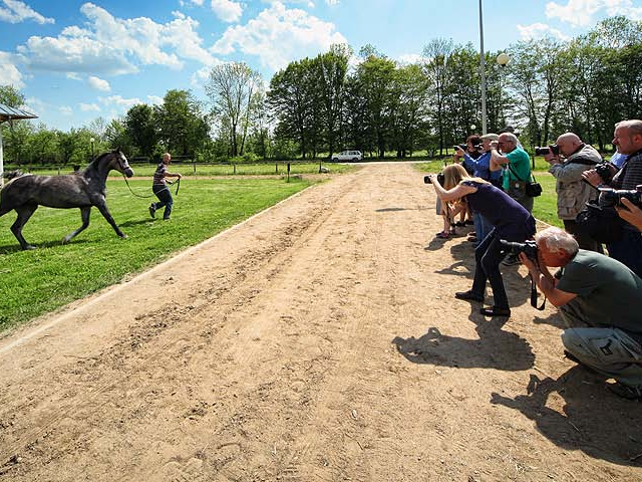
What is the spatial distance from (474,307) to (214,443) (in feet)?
12.0

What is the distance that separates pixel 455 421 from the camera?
320 centimetres

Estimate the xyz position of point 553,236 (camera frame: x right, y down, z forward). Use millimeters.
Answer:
(1828, -37, 3569)

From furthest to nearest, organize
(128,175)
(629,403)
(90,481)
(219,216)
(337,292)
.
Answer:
1. (219,216)
2. (128,175)
3. (337,292)
4. (629,403)
5. (90,481)

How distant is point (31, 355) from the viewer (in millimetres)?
4228

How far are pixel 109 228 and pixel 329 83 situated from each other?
65078mm

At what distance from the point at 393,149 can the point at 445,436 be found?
6792 cm

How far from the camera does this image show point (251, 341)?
453cm

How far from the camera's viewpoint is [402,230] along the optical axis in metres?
10.1

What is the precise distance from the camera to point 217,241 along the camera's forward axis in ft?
30.4

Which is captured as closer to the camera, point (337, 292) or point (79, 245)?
point (337, 292)

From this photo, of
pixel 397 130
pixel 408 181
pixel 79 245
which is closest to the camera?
pixel 79 245

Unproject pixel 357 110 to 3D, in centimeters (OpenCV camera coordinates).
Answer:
(565, -2066, 6971)

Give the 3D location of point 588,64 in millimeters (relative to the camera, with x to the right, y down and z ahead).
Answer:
(33260, -22043, 56612)

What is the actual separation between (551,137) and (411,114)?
19073 millimetres

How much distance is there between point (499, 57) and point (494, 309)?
13696 mm

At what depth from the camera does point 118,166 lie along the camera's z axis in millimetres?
10287

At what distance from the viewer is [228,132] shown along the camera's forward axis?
2920 inches

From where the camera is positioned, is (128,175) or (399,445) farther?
(128,175)

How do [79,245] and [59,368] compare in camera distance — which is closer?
[59,368]

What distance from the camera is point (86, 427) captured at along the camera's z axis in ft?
10.1

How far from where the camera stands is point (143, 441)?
2940 millimetres

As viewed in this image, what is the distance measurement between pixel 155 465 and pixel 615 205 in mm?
3482
